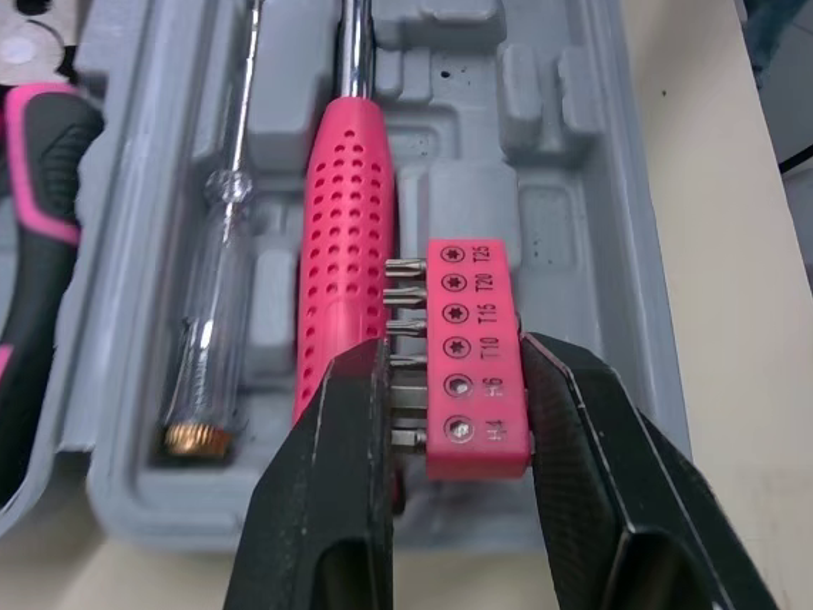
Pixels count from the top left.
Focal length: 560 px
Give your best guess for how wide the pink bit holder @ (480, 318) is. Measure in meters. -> 0.016 m
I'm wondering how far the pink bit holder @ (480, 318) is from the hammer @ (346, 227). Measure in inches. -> 1.8 in
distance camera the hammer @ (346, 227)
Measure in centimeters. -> 12.8 cm
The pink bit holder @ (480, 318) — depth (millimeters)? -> 101 mm
